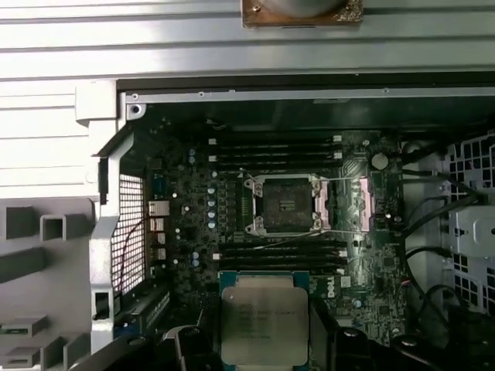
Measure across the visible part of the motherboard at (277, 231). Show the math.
Actual size: about 29.7 cm
Opposite edges: (150, 225), (400, 238)
Apparent size = sqrt((400 - 150)^2 + (238 - 225)^2) = 250 px
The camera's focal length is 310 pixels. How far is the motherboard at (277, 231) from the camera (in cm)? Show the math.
Depth = focal length * actual size / apparent size = 310 * 29.7 / 250 = 36.8 cm
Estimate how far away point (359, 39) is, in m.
0.402
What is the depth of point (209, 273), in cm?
37.1
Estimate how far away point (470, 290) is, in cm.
34.9
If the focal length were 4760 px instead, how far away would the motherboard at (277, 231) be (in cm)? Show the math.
Depth = focal length * actual size / apparent size = 4760 * 29.7 / 250 = 565.5 cm
